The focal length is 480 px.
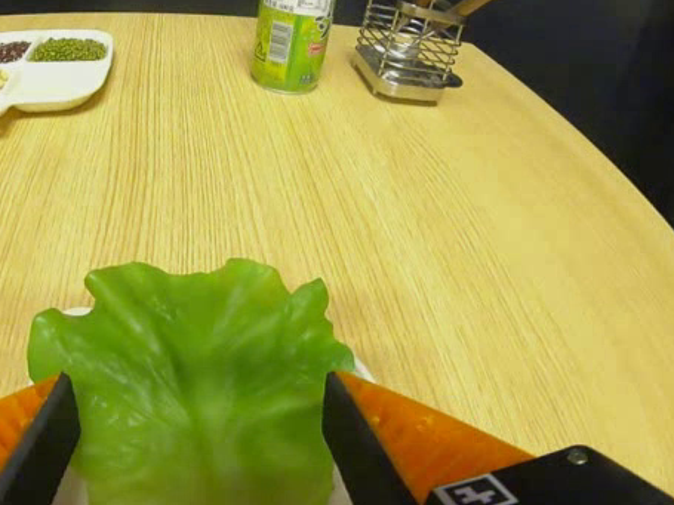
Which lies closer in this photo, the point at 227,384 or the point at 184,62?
the point at 227,384

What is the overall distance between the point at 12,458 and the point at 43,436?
1.7 centimetres

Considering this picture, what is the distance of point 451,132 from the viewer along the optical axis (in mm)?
408

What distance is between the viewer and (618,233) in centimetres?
34.7

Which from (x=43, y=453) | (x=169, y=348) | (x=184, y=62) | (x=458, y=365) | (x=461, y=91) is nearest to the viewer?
(x=43, y=453)

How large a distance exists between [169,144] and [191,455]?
0.795 ft

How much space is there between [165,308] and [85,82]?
27.0cm

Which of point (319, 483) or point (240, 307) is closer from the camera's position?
point (319, 483)

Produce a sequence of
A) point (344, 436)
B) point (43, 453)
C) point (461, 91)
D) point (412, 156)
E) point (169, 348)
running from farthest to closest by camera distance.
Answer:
point (461, 91) > point (412, 156) > point (169, 348) > point (344, 436) > point (43, 453)

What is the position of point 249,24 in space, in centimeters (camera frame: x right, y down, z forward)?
(-9.7, -32.7, 54.1)

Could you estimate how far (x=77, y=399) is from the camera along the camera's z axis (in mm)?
139

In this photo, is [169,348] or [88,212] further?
[88,212]

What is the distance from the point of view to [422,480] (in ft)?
0.32

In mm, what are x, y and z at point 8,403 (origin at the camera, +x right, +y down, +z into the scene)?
(-88, 54, 109)

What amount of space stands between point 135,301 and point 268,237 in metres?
0.11

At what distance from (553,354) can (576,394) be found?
0.03m

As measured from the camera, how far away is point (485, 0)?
0.35 metres

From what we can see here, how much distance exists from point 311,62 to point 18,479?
0.40m

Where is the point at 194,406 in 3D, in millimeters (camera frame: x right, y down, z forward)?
(-43, 60, 149)

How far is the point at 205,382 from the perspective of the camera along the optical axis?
157 mm

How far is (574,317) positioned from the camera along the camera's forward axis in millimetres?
268

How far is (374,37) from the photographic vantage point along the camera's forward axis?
0.44 metres

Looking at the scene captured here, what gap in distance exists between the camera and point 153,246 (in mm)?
236
